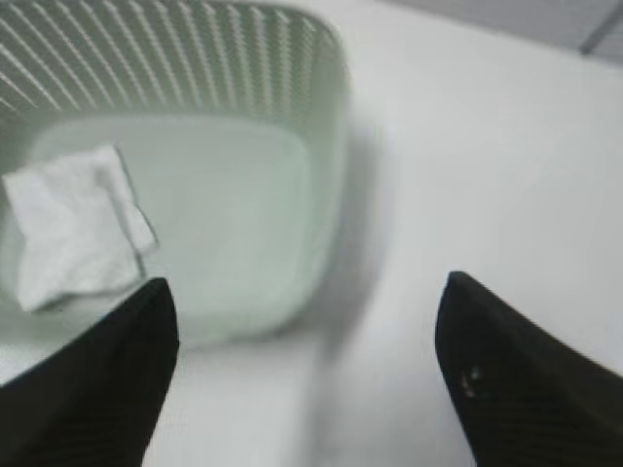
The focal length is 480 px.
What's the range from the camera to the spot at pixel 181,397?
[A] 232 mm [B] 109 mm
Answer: A
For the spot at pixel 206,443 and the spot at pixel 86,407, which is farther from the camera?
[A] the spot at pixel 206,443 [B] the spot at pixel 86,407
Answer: A
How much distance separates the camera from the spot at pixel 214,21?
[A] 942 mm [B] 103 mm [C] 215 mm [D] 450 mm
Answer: C
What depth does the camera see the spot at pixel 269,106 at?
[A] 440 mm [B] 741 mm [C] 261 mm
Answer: C
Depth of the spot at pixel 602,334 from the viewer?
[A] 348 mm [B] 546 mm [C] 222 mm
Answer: C
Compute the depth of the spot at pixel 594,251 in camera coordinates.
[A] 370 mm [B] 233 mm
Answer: B
